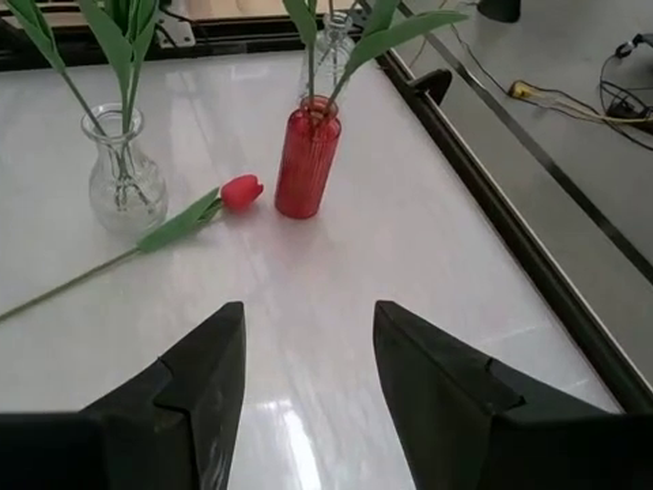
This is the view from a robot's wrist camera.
Q1. From the tips of the fingers, how far is it to the green stem near (131, 252)?
1) 376 mm
2) 681 mm
3) 207 mm
A1. 1

Q2. The long leaf near (197, 215) — how far ahead of the fingertips along the approach axis?
1) 343 mm
2) 239 mm
A2. 1

Q3. How far does the hand need to go straight ahead to be even with the red vase?
1) 811 mm
2) 320 mm
3) 509 mm
A3. 2

Q4. Please report the left/right offset of the long leaf near (197, 215) from the gripper.
1) left: 85 mm
2) right: 85 mm
A4. 1

